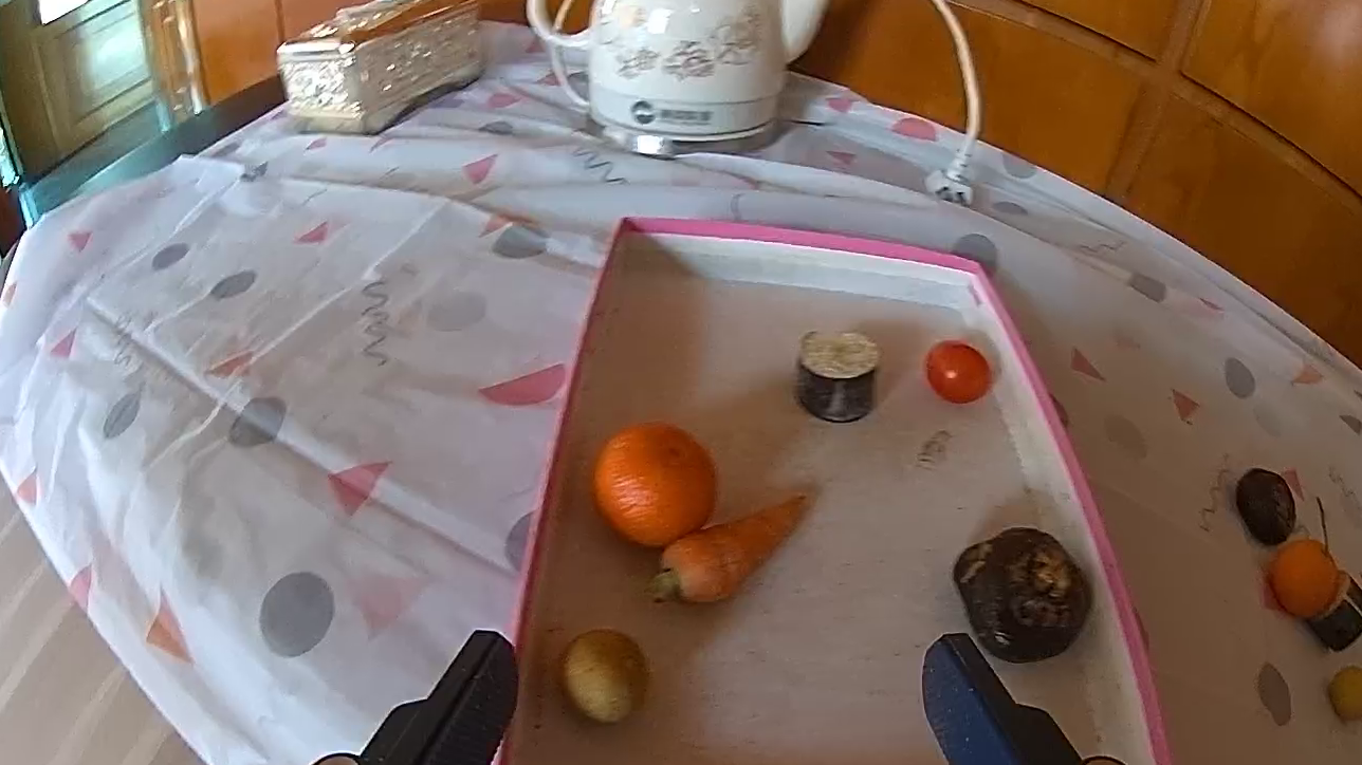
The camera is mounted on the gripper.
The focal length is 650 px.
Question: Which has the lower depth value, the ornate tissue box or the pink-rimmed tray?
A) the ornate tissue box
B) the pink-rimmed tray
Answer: B

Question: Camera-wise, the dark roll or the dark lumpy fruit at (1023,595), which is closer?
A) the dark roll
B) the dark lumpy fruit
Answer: B

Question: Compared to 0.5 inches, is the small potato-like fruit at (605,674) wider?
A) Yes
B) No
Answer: A

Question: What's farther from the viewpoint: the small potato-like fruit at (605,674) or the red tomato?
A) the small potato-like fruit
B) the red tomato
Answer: B

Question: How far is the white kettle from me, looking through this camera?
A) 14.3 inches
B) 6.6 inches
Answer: A

